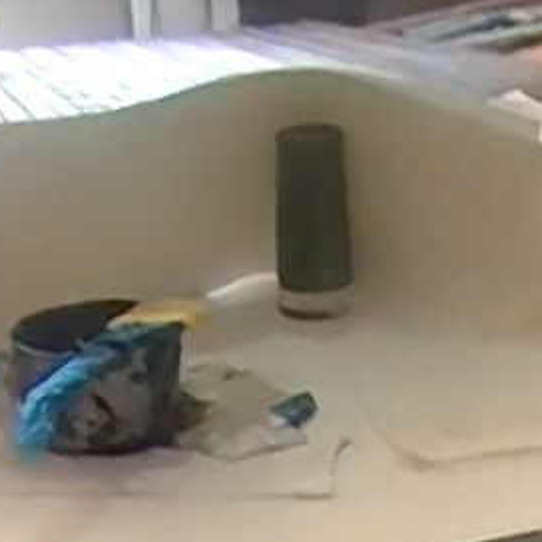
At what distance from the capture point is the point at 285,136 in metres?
1.16

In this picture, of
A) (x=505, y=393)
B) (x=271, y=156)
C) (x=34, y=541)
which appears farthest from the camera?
(x=271, y=156)

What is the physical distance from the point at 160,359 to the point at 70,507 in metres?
0.14

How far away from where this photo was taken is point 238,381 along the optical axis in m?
1.09

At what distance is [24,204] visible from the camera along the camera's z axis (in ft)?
3.76

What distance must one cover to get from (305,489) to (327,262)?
0.37 metres

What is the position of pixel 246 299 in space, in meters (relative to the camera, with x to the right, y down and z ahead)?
(-0.025, 0.029, 1.265)

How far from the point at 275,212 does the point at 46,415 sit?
0.43 metres

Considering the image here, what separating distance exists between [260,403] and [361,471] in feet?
0.43

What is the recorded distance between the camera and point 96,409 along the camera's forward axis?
0.97 m

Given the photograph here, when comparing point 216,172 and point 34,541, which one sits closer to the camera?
point 34,541

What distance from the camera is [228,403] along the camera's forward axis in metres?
1.04

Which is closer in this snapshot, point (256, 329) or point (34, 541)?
point (34, 541)

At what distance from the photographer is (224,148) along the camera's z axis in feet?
3.83

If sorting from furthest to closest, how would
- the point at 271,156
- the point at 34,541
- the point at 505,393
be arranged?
the point at 271,156 → the point at 505,393 → the point at 34,541

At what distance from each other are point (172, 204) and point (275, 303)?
0.15 m

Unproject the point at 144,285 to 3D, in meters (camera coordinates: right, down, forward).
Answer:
(-0.122, 0.014, 1.236)

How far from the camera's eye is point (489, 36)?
239.2 centimetres

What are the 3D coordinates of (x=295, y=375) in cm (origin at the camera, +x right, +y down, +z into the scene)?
(2.1, 8.9, 109.0)

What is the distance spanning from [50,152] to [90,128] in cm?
4.1

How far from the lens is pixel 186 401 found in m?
1.04

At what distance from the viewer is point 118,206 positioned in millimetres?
1170
